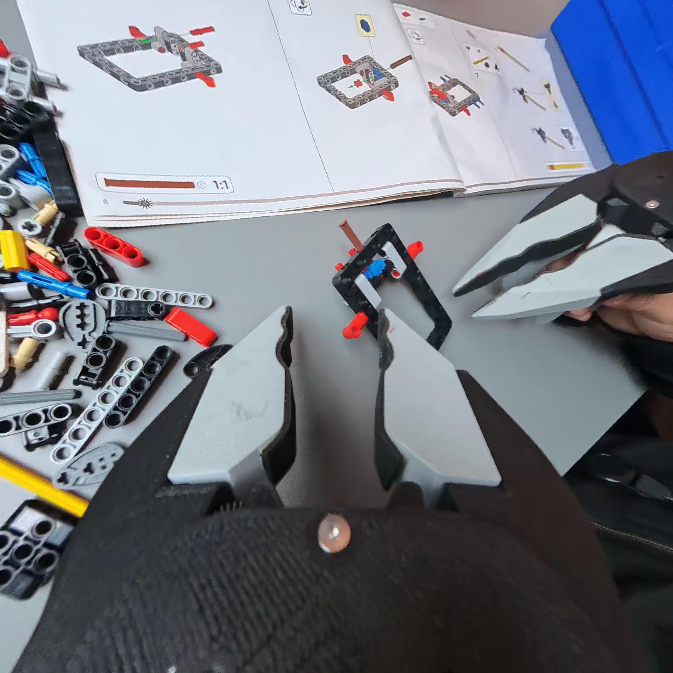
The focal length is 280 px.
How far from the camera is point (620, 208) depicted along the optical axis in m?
0.17

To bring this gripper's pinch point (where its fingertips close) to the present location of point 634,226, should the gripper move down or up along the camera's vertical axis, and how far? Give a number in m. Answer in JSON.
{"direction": "up", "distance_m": 0.053}

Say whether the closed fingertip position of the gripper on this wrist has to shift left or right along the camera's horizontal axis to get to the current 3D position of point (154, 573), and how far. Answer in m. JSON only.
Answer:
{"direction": "left", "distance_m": 0.029}

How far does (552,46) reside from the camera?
40.2 cm

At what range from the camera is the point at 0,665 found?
0.10 meters

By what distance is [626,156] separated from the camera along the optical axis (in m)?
0.39

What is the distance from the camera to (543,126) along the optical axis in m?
0.33

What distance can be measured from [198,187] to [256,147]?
0.160 feet

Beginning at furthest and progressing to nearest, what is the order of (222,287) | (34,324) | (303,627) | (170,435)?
(222,287)
(34,324)
(170,435)
(303,627)

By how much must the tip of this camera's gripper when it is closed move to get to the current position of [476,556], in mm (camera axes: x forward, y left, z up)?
(-105, -24, -52)

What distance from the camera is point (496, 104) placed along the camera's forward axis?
0.30 metres

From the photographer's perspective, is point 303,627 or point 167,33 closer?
point 303,627

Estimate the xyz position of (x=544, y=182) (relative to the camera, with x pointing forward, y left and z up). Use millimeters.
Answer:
(303, -224, 166)

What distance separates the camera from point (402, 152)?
22.0 centimetres

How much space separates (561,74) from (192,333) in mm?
590

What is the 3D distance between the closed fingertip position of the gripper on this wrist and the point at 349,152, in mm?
128

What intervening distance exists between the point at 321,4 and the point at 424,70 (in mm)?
103

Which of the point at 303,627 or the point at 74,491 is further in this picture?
the point at 74,491

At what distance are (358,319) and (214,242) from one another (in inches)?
3.56

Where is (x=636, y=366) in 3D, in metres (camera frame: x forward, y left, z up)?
(0.313, -0.332, -0.034)

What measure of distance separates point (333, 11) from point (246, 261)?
21.6 centimetres

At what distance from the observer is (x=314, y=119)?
0.20 m

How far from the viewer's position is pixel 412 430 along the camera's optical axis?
7.3 cm

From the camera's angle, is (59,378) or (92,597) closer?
(92,597)

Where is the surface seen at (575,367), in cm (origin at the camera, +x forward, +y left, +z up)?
(26.6, -22.4, -2.9)

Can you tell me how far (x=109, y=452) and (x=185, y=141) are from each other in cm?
16.4

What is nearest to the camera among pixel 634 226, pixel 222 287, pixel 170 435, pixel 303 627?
pixel 303 627
